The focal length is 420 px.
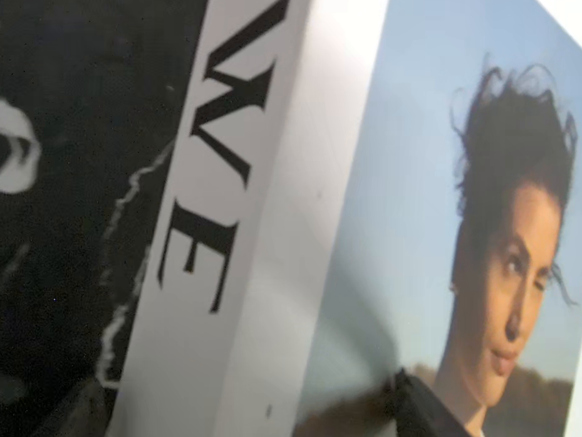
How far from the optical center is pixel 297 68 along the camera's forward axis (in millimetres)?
73

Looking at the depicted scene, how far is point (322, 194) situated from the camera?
0.267 ft

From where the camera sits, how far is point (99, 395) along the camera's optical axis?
88 millimetres

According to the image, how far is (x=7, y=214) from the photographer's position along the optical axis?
0.08 m

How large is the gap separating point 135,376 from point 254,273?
0.138ft

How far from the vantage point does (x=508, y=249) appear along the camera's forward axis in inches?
4.91

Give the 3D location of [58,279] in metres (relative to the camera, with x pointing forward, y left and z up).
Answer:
(0.088, 0.050, -0.012)

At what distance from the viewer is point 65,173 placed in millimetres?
84

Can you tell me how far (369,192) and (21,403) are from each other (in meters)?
0.08

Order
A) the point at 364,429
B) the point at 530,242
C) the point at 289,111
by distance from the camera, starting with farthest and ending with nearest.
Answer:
the point at 530,242, the point at 364,429, the point at 289,111

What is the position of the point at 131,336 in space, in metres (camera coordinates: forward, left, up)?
(0.100, 0.038, -0.025)

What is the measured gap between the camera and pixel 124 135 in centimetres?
9.1

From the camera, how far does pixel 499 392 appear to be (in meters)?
0.13

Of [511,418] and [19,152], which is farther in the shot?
[511,418]

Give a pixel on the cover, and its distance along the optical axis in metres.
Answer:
(431,158), 0.098 metres

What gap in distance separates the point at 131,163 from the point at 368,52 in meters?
0.06

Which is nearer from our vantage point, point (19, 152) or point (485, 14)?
point (19, 152)

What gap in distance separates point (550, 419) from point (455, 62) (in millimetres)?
120
